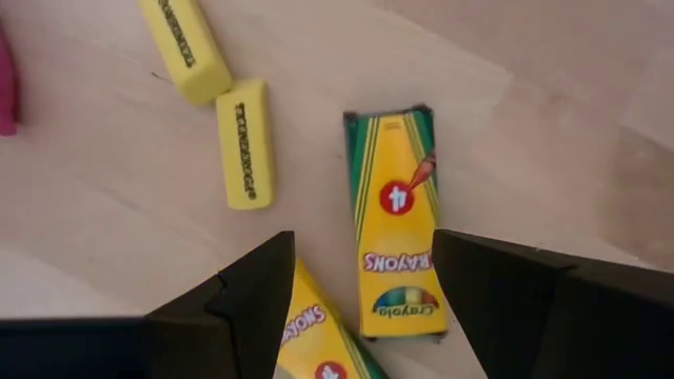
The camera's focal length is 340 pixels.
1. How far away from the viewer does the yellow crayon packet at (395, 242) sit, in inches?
Maybe 5.7 inches.
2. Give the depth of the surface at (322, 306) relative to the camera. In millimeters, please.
Depth: 156 millimeters.
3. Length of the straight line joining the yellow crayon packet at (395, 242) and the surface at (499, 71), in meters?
approx 0.089 meters
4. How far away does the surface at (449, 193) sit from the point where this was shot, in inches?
I'd estimate 6.2 inches.
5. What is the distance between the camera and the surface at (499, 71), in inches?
The depth is 5.9 inches.
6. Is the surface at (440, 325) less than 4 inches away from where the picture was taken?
No.
